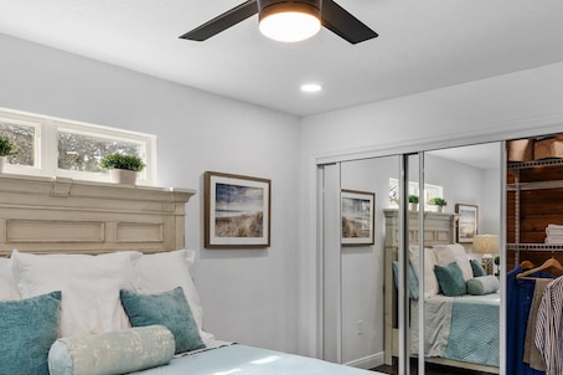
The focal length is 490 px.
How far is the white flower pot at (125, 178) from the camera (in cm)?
320.5
